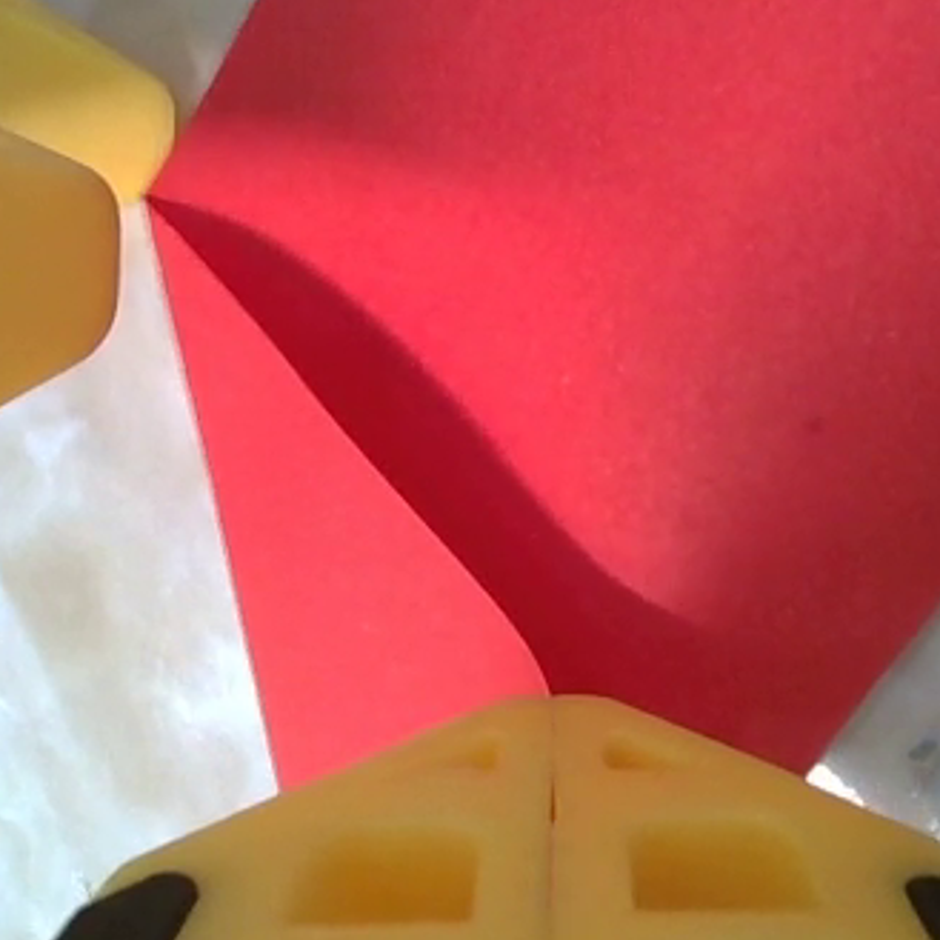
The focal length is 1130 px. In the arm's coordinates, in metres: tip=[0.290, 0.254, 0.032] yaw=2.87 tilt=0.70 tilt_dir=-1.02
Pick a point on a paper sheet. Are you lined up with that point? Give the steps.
Paper sheet: at (838, 178)
Going straight down, the gripper lands at: (659, 693)
Error right in the image: about 0.018 m
Error up in the image: about 0.049 m
Image right, in the arm's axes = (cos(yaw), sin(yaw)) = (cos(2.87), sin(2.87)) = (-0.963, 0.268)
Image up, in the arm's axes = (-sin(yaw), cos(yaw)) = (-0.268, -0.963)
Move = error right * image right + error up * image up = 0.018 * (-0.963, 0.268) + 0.049 * (-0.268, -0.963) = (-0.030, -0.042) m
Goal = tip + move = (0.290, 0.254) + (-0.030, -0.042) = (0.260, 0.212) m
Distance to move = sqrt((-0.030)^2 + (-0.042)^2) = 0.052 m
Lined up (within 0.02 m)? 0.052 >= 0.02, so no
